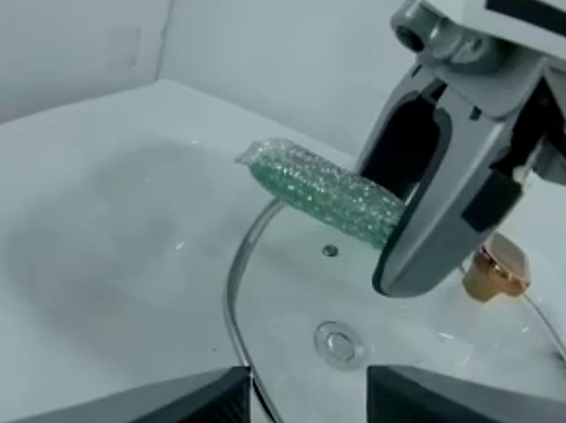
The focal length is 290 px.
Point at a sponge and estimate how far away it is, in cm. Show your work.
Location: (298, 177)
Endpoints: (306, 212), (331, 163)
Apparent size = sqrt((331 - 306)^2 + (212 - 163)^2) = 55 px
True size ≈ 2.7 cm
Depth = focal length * true size / apparent size = 290 * 2.7 / 55 = 14.2 cm
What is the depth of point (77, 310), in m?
0.134
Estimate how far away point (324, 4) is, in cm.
34.6
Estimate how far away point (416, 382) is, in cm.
7.6
